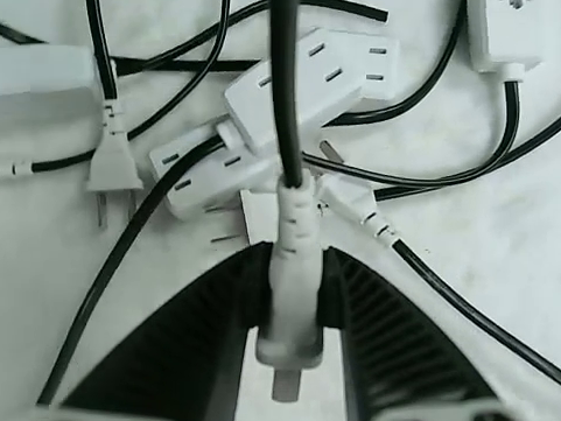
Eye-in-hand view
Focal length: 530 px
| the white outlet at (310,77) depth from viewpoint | 20.7 cm |
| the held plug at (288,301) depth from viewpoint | 12.7 cm |
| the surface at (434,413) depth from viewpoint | 7.9 cm |
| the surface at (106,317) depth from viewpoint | 22.0 cm |
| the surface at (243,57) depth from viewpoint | 24.0 cm |
